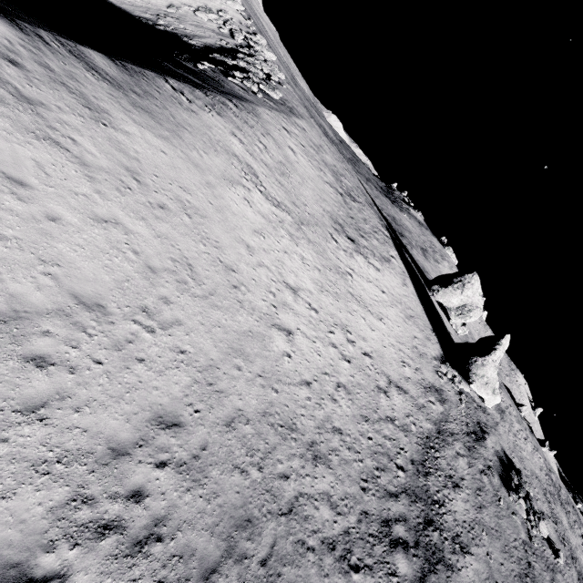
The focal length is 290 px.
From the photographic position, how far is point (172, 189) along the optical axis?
1296 cm

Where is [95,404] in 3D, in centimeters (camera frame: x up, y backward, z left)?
(-290, -751, 506)

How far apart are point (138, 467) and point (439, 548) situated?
17.5 metres

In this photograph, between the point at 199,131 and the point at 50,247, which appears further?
the point at 199,131

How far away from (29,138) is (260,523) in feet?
46.4

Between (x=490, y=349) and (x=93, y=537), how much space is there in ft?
113

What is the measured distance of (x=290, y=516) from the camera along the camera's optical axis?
10836mm

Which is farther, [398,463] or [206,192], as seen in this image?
[398,463]

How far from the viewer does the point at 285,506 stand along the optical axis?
1091cm

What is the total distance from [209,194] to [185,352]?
8419 mm

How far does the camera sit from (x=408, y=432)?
65.3ft

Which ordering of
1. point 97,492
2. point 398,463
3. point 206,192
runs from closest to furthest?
point 97,492 < point 206,192 < point 398,463

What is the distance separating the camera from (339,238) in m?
26.2

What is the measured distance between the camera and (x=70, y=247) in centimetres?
854

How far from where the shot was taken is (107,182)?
10.4 meters

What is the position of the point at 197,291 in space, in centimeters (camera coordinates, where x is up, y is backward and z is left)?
(2, -1194, 386)

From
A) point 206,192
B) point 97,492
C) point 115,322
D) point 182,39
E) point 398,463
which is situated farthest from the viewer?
point 182,39

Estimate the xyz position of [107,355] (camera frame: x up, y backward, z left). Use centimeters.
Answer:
(-181, -823, 518)

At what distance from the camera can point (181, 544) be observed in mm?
7684

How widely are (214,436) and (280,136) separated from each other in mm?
24519

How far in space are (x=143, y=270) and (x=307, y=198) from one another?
1719 cm

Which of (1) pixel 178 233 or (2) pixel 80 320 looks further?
(1) pixel 178 233

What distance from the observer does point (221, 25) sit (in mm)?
40969
